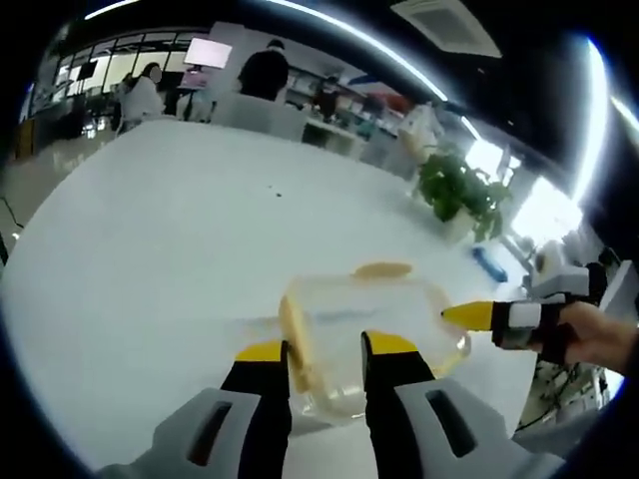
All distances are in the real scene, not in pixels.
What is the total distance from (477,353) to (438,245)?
34.8 cm

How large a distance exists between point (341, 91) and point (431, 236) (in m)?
4.606

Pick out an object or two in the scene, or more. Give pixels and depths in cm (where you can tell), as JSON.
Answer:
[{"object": "lit wall screen", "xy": [207, 52]}, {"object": "potted green plant", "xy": [461, 190], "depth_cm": 54.2}, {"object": "large white table", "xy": [180, 249], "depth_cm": 20.3}]

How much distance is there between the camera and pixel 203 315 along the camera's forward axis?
6.32 inches

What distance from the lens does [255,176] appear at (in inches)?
16.97

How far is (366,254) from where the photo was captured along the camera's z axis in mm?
349

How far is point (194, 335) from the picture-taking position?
0.142 meters

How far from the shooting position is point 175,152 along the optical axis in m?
0.394

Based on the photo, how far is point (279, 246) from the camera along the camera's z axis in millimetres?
279

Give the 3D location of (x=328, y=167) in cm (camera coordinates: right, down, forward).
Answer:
(1.2, -26.6, 72.9)

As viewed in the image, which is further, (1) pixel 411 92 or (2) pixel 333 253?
(1) pixel 411 92

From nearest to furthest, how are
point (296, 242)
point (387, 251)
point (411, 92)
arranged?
point (296, 242) < point (387, 251) < point (411, 92)

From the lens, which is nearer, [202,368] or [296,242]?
[202,368]

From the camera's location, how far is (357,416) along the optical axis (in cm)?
12.7

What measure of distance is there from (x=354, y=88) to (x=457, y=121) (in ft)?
8.463

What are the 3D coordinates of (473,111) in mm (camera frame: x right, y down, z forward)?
(3361, -2955, 3247)

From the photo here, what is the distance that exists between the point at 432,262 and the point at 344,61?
4.919 m

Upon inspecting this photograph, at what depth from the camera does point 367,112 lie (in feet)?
13.033
